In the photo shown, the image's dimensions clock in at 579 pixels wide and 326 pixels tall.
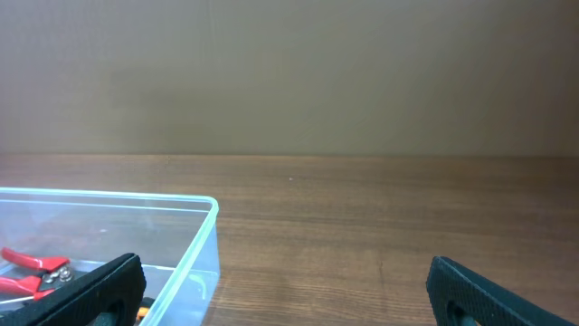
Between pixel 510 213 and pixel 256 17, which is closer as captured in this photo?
pixel 510 213

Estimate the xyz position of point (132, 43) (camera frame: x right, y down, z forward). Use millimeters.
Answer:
(-310, -239, 584)

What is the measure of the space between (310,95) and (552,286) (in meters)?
0.453

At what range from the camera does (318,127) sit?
0.619m

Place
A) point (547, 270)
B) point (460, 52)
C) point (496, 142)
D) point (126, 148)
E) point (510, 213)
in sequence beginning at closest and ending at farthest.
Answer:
1. point (547, 270)
2. point (510, 213)
3. point (460, 52)
4. point (496, 142)
5. point (126, 148)

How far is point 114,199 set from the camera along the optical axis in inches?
12.80

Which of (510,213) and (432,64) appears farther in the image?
(432,64)

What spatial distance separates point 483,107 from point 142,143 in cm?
73.2

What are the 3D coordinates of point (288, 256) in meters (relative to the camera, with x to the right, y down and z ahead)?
(0.002, 0.117, 0.363)

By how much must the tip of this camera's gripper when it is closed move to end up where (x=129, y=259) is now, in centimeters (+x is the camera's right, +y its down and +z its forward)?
(-4.7, -0.6, -0.7)

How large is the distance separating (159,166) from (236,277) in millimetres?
375

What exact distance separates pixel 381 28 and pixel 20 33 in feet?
2.378

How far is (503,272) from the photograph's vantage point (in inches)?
12.93

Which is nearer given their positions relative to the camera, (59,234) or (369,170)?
(59,234)

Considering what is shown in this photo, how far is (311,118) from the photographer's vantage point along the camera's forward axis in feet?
2.010

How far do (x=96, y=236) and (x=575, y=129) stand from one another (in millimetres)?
832

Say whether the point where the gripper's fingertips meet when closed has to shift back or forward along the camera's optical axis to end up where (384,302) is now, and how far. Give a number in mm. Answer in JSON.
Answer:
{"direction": "forward", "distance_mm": 204}

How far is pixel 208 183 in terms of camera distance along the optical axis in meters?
0.542

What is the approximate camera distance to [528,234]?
0.381 meters

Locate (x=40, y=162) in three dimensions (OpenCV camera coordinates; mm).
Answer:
(-563, 1, 663)

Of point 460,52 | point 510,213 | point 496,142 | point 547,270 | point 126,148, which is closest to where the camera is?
point 547,270

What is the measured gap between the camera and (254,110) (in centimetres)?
61.9

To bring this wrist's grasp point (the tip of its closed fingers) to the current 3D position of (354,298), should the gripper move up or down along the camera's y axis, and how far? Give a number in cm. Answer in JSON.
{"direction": "down", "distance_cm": 10.7}

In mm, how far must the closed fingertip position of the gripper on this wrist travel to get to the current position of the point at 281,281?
255

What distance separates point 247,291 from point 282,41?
17.19 inches

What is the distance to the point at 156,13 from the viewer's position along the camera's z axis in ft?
1.817

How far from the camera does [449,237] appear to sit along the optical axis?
38.3cm
